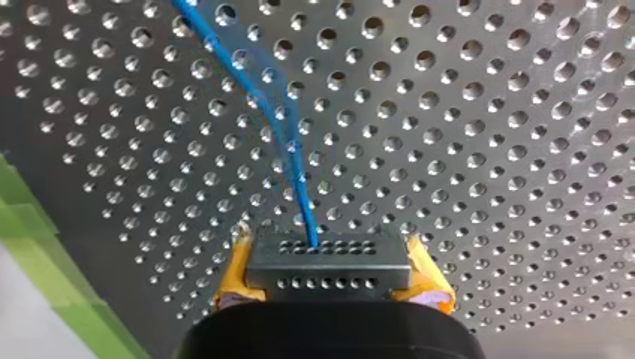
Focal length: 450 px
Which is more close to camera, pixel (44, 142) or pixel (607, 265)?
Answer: Pixel (44, 142), I think.
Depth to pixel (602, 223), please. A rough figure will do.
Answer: 26 cm, roughly.
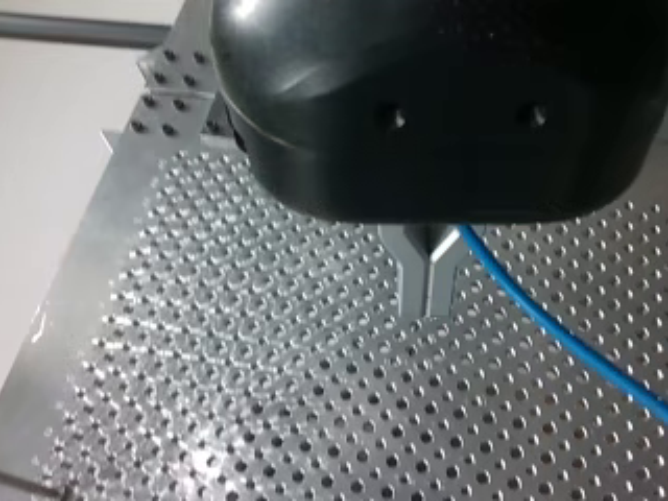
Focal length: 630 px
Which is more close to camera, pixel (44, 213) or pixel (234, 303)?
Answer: Pixel (234, 303), I think.
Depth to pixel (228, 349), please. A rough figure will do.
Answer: 47 cm, roughly.
